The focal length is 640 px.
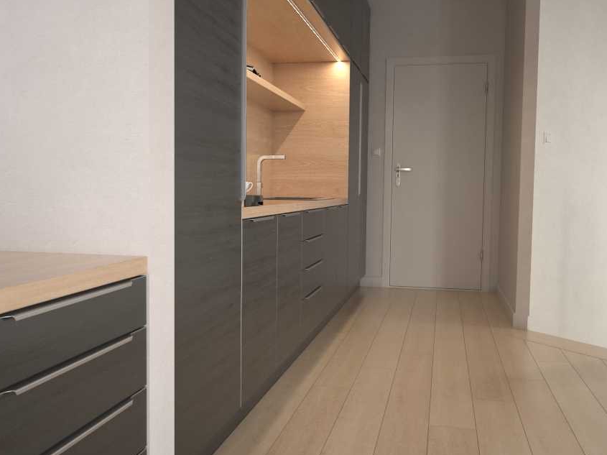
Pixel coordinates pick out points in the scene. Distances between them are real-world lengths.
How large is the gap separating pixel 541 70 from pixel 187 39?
307 centimetres

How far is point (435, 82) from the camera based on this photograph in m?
5.83

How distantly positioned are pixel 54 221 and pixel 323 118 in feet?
11.2

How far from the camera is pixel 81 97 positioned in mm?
1579

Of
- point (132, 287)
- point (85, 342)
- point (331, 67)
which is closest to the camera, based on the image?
point (85, 342)

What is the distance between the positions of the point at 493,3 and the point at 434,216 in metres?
1.96

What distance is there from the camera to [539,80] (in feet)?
13.6

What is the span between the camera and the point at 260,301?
8.38 ft

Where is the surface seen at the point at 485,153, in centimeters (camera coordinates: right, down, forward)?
(164, -67, 577)

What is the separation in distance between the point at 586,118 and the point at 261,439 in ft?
11.0

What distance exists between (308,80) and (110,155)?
3443mm

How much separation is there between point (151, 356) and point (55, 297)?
45 centimetres

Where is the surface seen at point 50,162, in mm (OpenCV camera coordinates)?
(-642, -166, 1607)

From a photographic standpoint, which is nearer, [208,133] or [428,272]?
[208,133]

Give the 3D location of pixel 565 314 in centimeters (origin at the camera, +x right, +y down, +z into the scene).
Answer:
(182, 60, 445)

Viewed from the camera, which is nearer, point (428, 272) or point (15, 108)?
point (15, 108)

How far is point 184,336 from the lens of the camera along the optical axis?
180cm

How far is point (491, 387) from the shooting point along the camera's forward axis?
9.83 feet

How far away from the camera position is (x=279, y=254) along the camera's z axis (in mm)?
2827

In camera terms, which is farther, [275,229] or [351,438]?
[275,229]

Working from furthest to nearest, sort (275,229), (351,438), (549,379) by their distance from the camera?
(549,379)
(275,229)
(351,438)

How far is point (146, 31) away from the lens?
1.53 metres

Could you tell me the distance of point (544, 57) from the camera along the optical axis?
4.17 m
